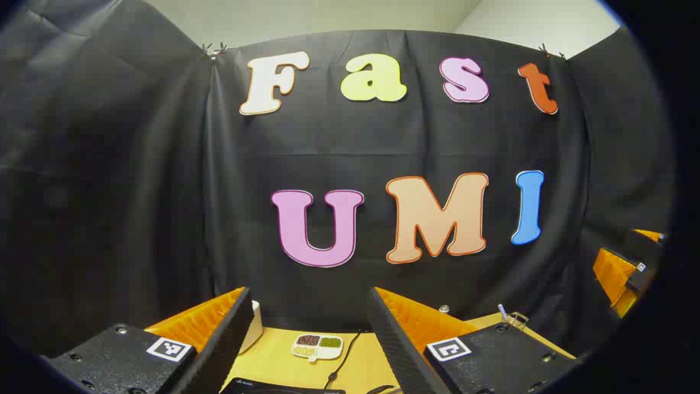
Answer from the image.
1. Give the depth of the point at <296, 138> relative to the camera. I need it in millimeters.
approx. 844 mm
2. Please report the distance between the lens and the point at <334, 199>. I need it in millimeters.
approx. 805 mm
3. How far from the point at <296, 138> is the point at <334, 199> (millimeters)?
approx. 290 mm
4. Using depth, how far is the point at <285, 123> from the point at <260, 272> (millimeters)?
approx. 639 mm
